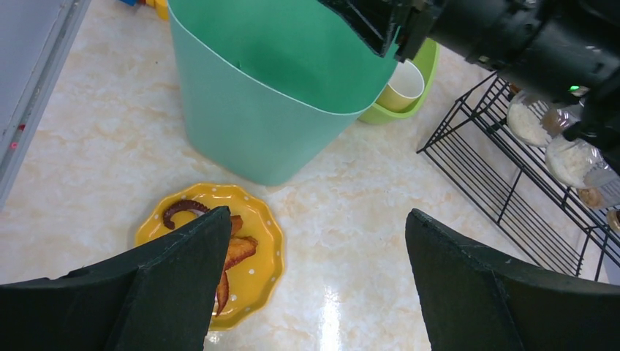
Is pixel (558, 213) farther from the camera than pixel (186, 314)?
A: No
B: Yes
B
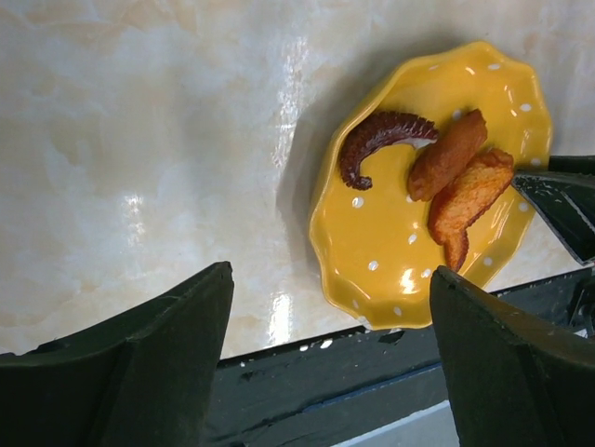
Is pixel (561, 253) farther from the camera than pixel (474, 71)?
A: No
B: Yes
B
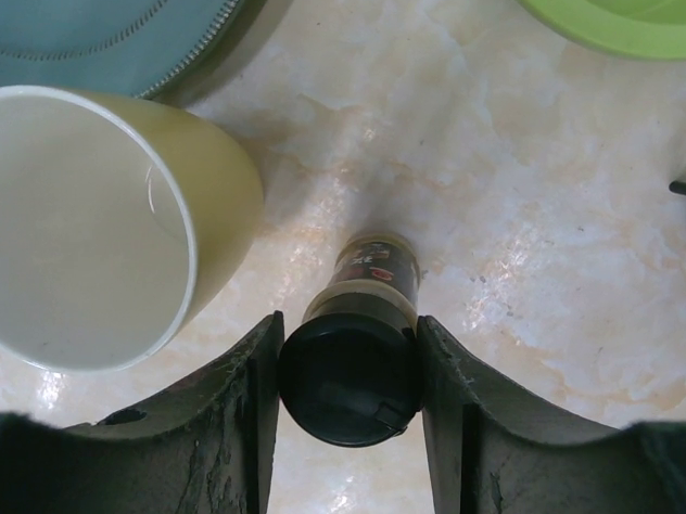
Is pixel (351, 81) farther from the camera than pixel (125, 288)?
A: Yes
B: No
A
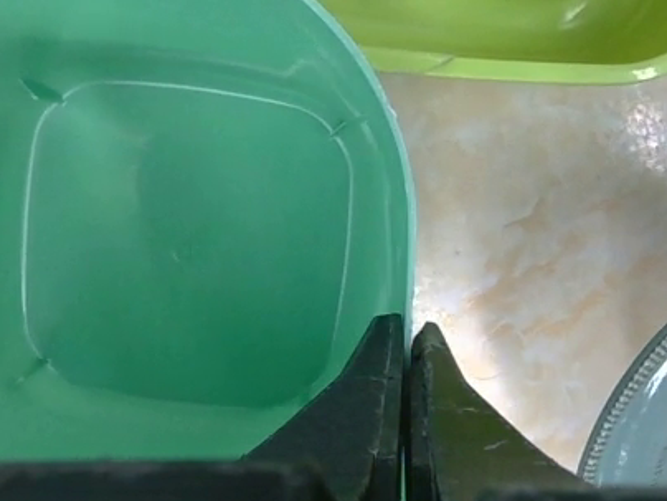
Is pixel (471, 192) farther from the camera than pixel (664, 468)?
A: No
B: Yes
B
